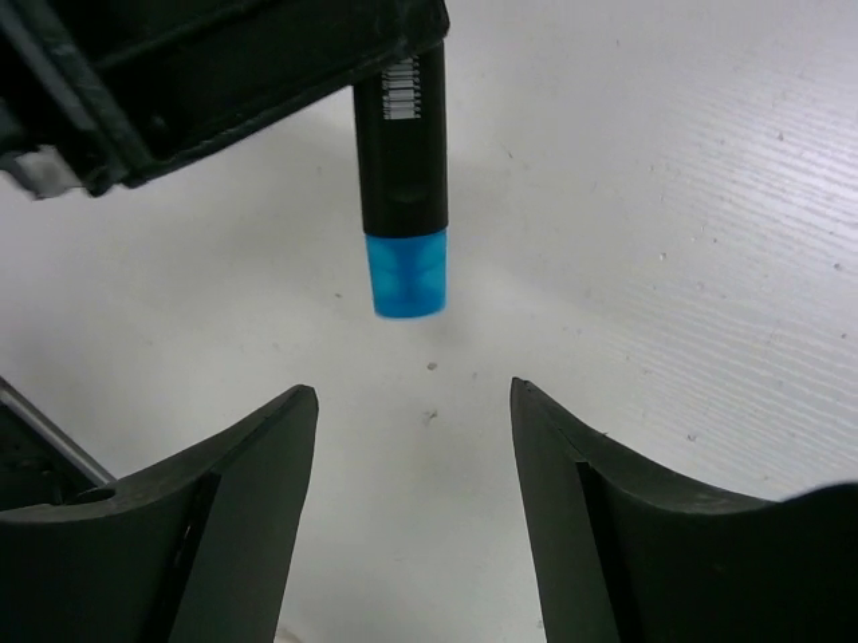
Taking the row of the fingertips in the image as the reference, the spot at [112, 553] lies below it.
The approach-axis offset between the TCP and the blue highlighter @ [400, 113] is 4.7 cm.
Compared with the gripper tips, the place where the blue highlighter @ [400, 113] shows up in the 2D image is higher.
